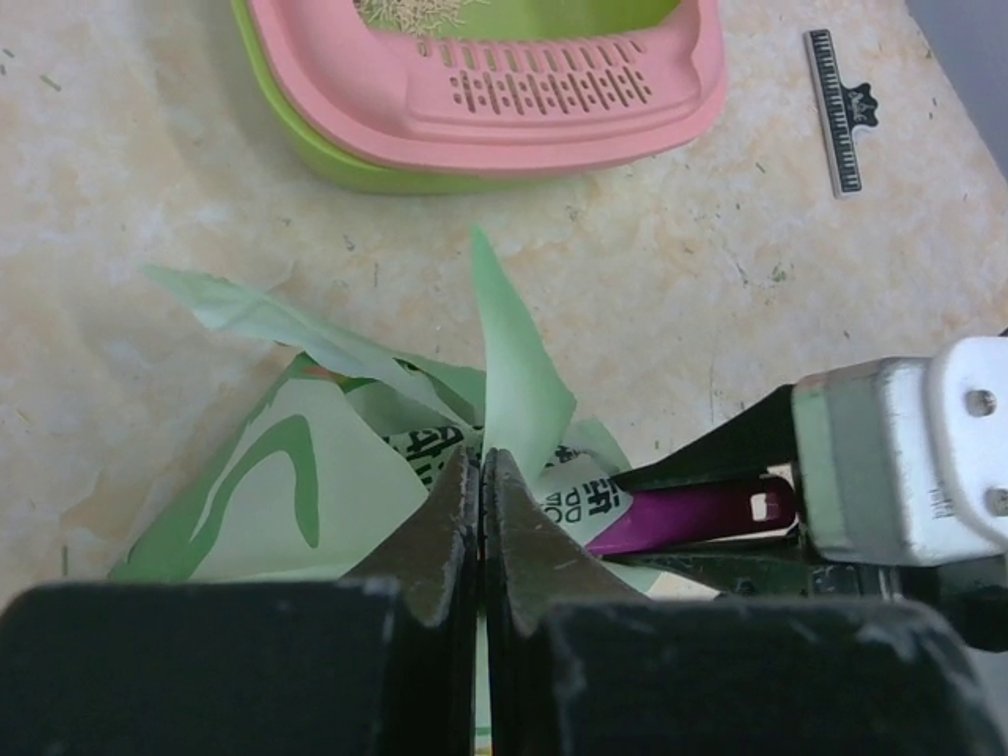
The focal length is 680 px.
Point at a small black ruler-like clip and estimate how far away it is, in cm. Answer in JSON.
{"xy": [848, 106], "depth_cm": 56.0}
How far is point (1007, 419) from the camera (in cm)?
13.8
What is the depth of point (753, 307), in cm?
50.1
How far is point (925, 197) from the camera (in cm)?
59.4
